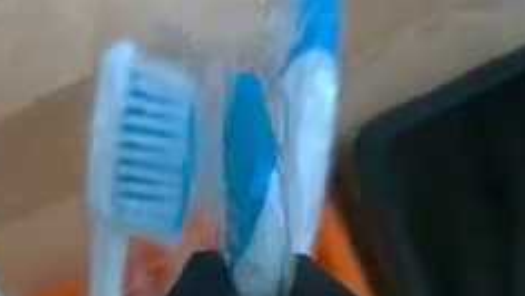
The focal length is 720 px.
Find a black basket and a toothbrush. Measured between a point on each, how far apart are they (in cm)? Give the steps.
Black basket: at (466, 159), depth ≈ 20.9 cm
Toothbrush: at (145, 94), depth ≈ 11.6 cm
Gap across the image ≈ 8.8 cm
Depth gap = 20.9 - 11.6 = 9.3 cm
Total distance = √(gap across the image² + depth gap²) = √(8.8² + 9.3²) = 12.8 cm
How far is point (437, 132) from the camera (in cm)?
20.6
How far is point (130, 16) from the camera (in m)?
0.188
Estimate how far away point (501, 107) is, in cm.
20.9
